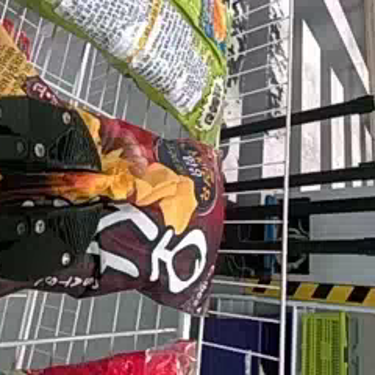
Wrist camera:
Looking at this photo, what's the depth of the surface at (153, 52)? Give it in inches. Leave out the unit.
9.3
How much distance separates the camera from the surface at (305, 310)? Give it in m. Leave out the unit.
1.623
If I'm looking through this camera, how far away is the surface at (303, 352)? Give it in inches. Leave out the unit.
60.7
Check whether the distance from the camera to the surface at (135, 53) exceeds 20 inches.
No
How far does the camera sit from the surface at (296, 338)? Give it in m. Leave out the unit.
1.547
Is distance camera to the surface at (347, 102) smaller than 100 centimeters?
No
